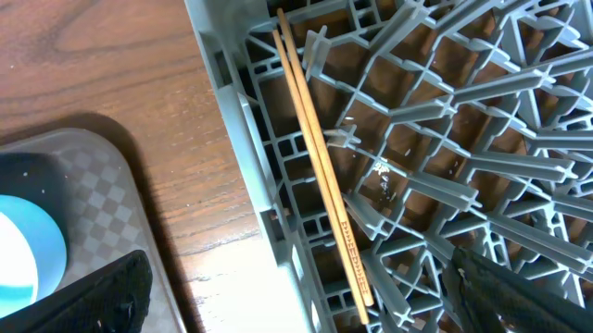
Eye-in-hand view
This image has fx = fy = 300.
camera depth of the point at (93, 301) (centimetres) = 6.9
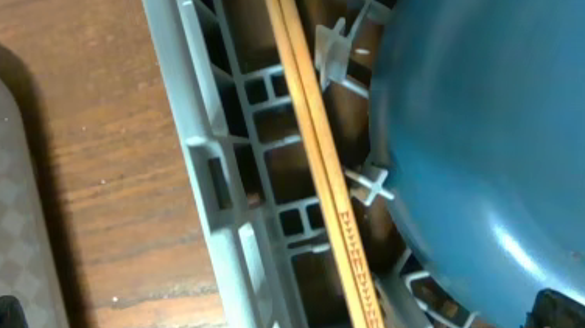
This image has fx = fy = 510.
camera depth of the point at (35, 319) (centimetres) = 27.0
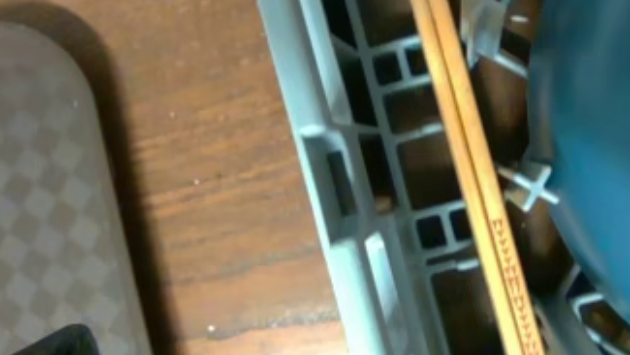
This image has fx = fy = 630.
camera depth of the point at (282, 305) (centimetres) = 27.8
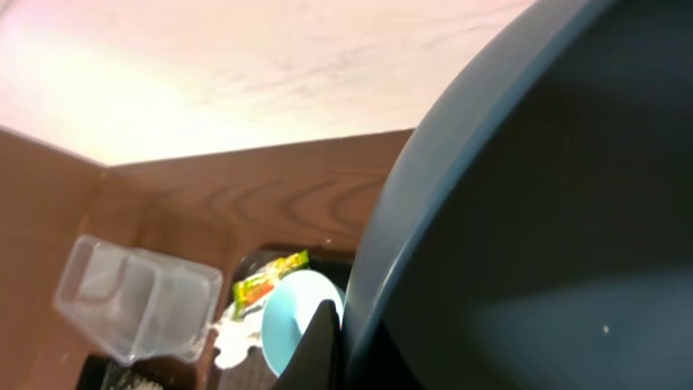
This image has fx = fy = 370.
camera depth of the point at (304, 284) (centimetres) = 43.4
